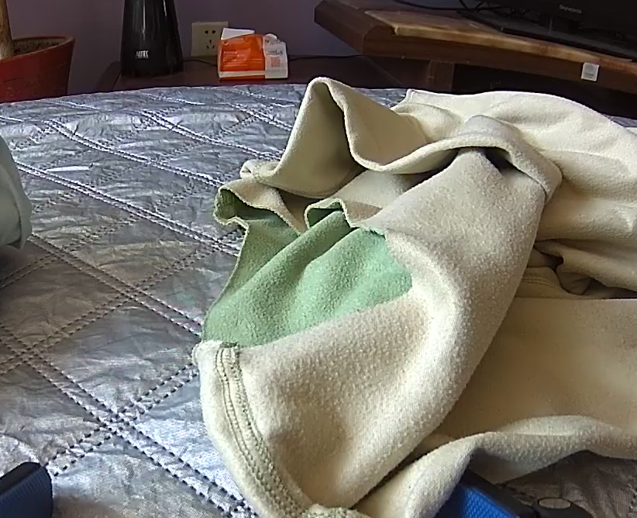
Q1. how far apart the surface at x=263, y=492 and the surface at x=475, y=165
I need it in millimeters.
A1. 153 millimeters.

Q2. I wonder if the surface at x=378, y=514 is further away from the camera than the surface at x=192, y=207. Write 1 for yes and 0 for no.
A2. 0

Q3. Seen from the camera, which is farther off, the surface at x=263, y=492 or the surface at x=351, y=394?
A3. The surface at x=351, y=394.

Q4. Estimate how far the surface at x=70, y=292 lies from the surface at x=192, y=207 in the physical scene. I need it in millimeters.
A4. 90 millimeters.

